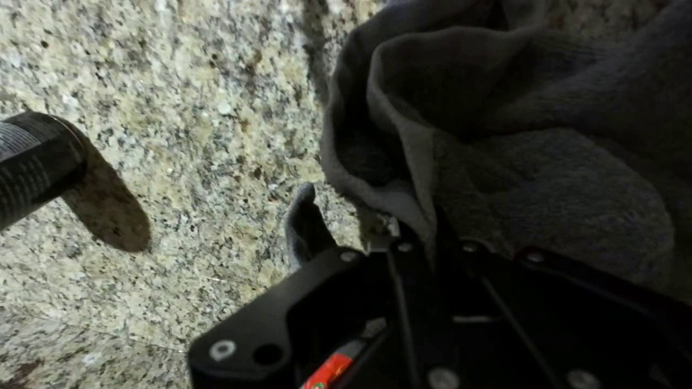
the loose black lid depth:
No loose black lid visible
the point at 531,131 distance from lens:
20.2 centimeters
